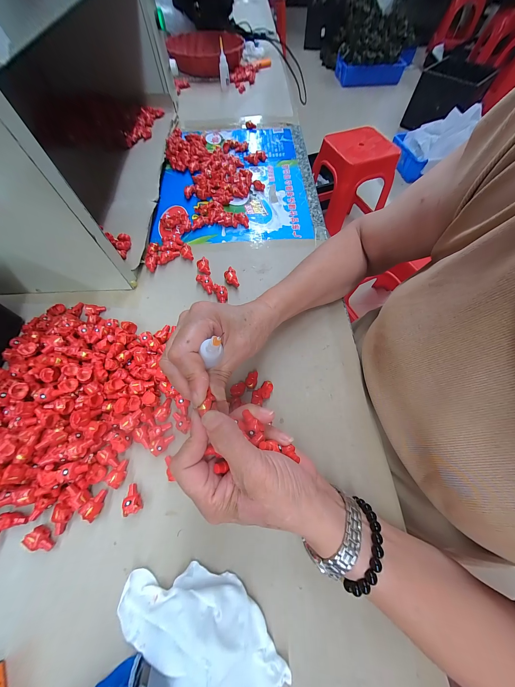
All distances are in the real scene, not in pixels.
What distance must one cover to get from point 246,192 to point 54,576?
1.935 feet

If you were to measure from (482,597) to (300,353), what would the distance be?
0.819 feet

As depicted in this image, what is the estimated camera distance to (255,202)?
1.427 ft

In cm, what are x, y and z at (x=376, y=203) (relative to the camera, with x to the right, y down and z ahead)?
(67.1, -78.8, 124.4)

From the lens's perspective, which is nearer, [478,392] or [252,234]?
[478,392]

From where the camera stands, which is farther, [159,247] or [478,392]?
[159,247]

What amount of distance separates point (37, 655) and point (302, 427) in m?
0.293

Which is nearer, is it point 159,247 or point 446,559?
point 446,559

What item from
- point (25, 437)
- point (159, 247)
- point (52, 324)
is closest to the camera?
point (25, 437)

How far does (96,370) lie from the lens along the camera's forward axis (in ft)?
0.864

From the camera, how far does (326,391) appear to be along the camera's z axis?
10.87 inches

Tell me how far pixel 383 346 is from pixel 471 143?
0.178m

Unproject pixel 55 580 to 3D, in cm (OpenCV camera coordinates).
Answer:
(-18.7, 22.0, 20.6)

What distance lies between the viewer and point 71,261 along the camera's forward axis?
0.303 m

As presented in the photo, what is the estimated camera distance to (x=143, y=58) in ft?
1.639

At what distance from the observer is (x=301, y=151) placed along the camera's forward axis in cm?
53.1

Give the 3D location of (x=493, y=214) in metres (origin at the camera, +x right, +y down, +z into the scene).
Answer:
(0.173, -0.095, 0.162)

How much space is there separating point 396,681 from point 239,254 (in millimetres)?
483

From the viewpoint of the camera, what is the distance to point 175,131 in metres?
0.524

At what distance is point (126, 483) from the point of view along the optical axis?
0.236 meters

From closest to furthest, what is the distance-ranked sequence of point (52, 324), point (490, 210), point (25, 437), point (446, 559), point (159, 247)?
point (490, 210) → point (446, 559) → point (25, 437) → point (52, 324) → point (159, 247)

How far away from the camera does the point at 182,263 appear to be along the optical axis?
369mm

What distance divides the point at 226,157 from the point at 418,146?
6.592ft
